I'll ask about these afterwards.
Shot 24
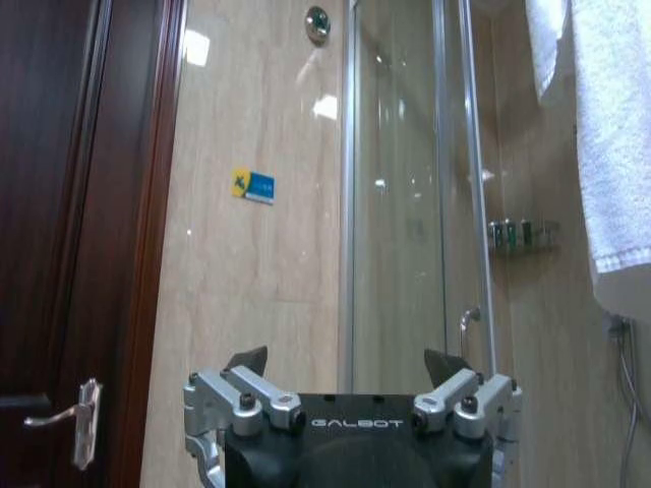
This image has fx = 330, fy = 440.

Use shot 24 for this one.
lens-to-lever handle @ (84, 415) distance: 78 cm.
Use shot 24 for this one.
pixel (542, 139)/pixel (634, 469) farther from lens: Pixel (542, 139).
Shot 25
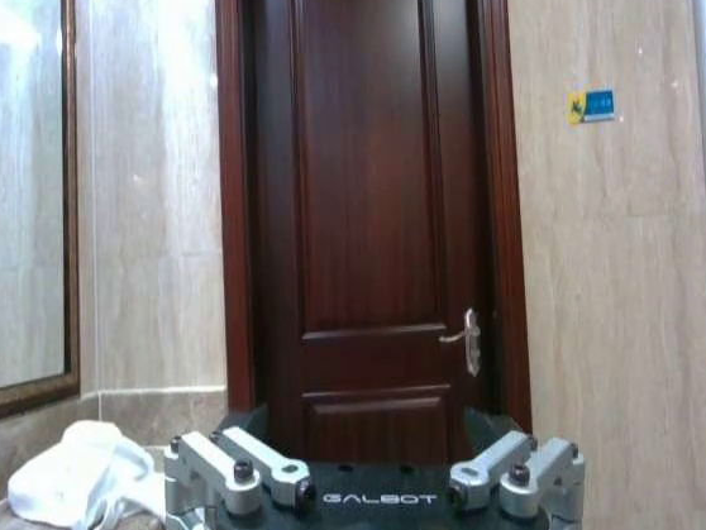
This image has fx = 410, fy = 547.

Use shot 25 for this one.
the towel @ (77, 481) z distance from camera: 74 cm.
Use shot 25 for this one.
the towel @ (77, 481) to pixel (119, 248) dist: 57 cm.
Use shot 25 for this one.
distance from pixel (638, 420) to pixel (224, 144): 126 cm.
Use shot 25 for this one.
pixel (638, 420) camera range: 110 cm.
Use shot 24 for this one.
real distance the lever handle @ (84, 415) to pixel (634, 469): 155 cm.
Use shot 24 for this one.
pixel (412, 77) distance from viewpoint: 91 cm.
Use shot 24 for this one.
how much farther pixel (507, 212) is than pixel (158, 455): 72 cm.
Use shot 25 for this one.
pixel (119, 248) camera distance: 116 cm.
